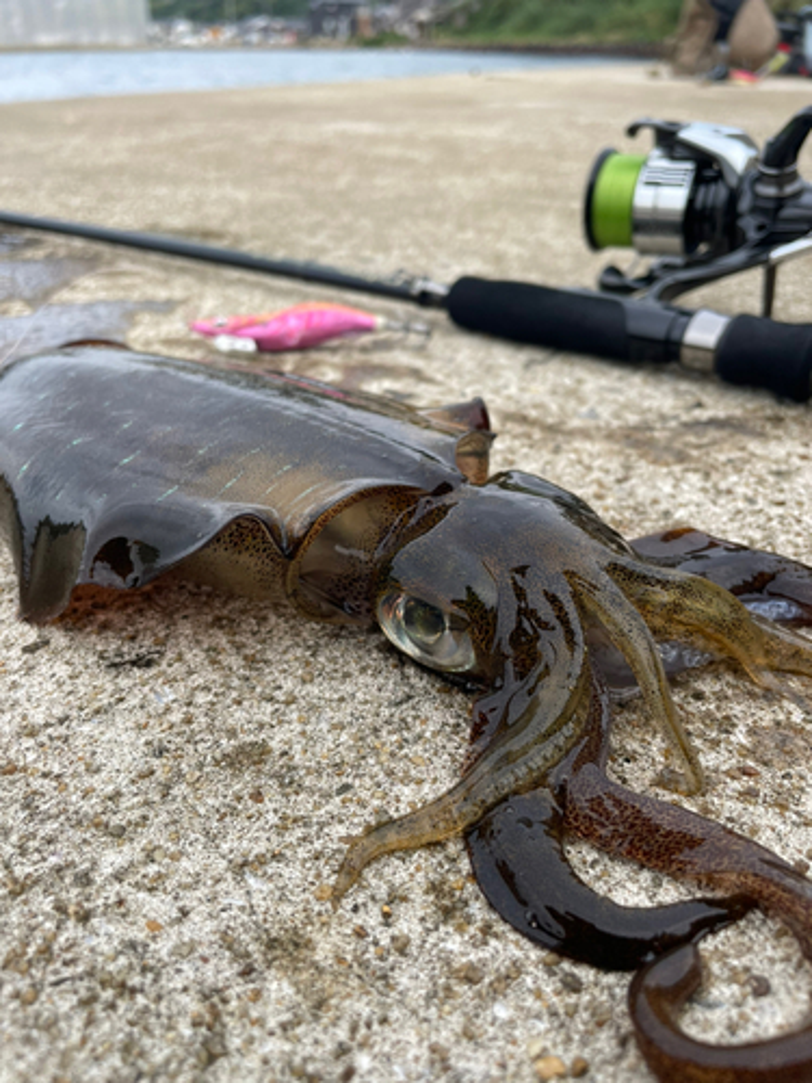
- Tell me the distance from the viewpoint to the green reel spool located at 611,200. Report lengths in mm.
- ~535 millimetres.
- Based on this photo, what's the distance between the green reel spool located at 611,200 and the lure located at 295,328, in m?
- ~0.154 metres.
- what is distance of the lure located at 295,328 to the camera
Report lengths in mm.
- ~562 millimetres.
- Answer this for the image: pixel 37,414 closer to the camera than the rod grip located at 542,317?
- Yes.
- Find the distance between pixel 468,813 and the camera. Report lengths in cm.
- ~31.7 centimetres.
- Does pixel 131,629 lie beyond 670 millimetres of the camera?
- No.
